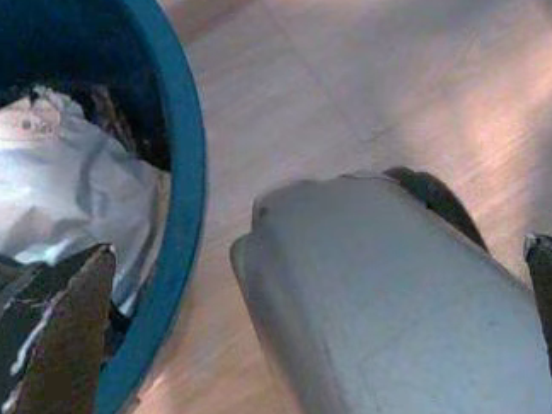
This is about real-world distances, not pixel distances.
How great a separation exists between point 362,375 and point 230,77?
49.5 cm

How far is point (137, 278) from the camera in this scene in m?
0.394

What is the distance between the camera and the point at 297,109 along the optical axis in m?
0.603

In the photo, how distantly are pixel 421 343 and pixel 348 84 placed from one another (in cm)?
49.3

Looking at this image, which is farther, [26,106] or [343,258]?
[26,106]

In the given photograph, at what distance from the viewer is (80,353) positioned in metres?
0.096

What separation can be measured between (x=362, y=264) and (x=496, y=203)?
0.456 m

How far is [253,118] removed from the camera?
0.599 m

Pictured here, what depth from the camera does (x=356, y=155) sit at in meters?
0.594

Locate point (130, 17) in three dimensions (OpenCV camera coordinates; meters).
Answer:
(-0.067, -0.087, 0.311)

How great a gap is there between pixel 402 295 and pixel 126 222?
0.273 m

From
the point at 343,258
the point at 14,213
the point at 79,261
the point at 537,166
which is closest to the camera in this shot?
the point at 79,261

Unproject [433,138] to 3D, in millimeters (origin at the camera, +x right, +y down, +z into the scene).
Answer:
(137, -60, 603)

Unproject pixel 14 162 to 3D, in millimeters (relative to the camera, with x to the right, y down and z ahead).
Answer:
(-146, -25, 384)

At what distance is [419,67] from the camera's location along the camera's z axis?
62.4cm

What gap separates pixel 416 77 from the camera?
2.034ft

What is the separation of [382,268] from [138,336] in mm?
132

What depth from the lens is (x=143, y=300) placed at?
0.879 feet

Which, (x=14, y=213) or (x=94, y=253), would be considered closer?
(x=94, y=253)

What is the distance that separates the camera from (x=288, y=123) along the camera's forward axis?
23.58 inches

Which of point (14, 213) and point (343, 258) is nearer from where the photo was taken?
point (343, 258)

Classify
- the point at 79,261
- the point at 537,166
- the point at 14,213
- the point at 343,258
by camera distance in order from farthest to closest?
the point at 537,166
the point at 14,213
the point at 343,258
the point at 79,261

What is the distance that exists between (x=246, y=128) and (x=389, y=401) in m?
0.476
